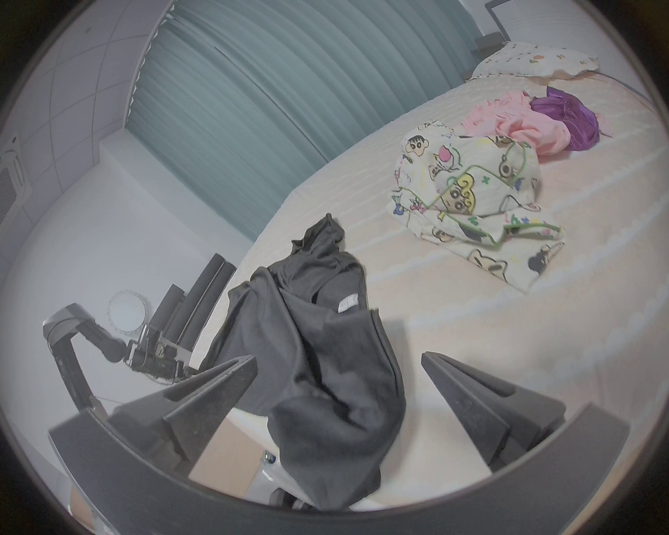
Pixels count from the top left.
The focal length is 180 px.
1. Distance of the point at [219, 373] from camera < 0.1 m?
Yes
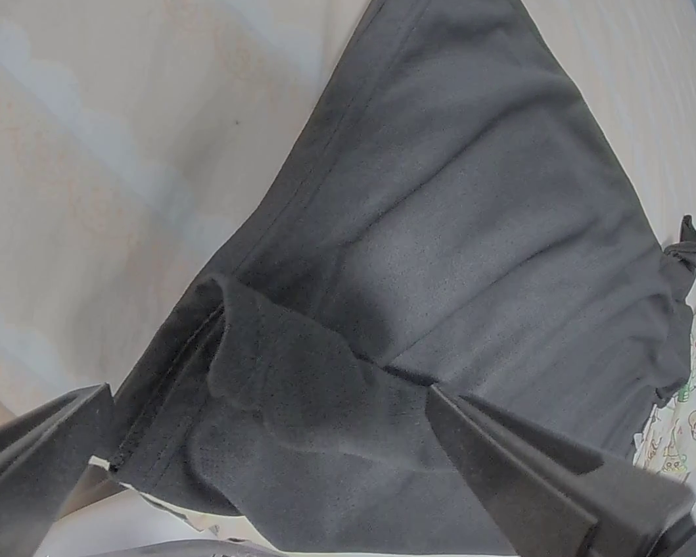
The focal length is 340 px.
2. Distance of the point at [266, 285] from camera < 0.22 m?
Yes
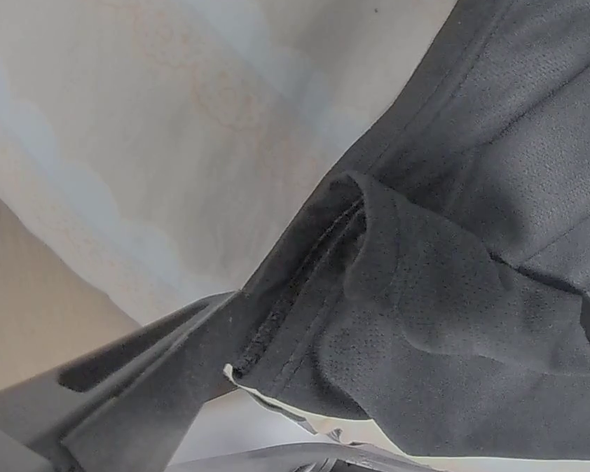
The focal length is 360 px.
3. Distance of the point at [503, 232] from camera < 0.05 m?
No
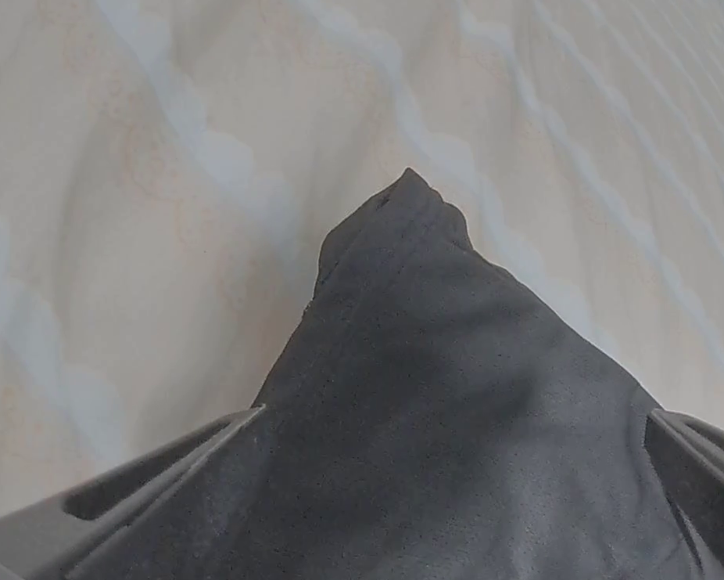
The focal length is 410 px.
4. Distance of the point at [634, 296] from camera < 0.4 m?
Yes
